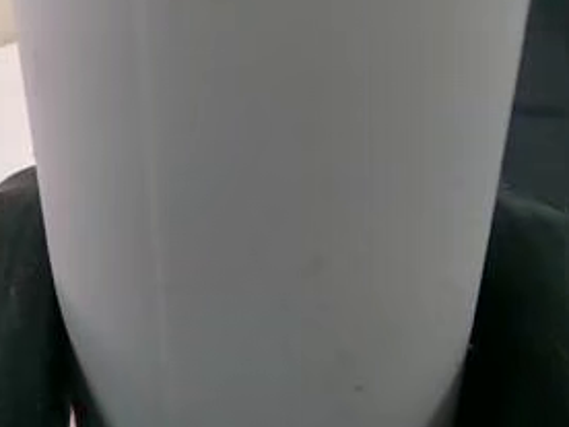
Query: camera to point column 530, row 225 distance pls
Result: Roughly 7.4 centimeters.
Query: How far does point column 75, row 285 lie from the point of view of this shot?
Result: Point column 75, row 285 sits about 6.4 centimeters away.
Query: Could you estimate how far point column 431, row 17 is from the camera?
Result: 5.4 centimeters, roughly.
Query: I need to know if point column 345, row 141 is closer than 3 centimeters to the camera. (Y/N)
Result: N
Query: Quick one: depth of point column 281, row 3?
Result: Estimated at 5.1 centimeters.
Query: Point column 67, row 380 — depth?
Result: It's 7.0 centimeters away.
